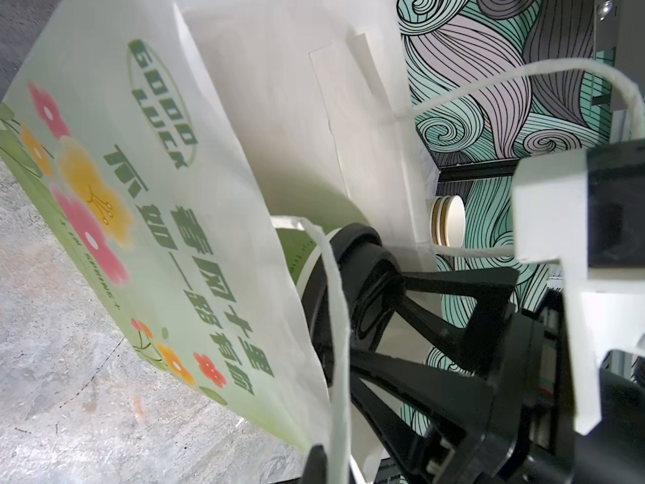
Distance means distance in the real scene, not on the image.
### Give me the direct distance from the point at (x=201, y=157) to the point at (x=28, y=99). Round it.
12 cm

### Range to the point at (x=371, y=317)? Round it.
19 cm

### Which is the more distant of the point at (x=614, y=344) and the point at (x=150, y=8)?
the point at (x=614, y=344)

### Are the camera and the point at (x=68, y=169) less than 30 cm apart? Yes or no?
yes

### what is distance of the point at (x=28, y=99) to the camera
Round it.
16 cm

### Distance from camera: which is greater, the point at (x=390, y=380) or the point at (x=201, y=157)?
the point at (x=390, y=380)

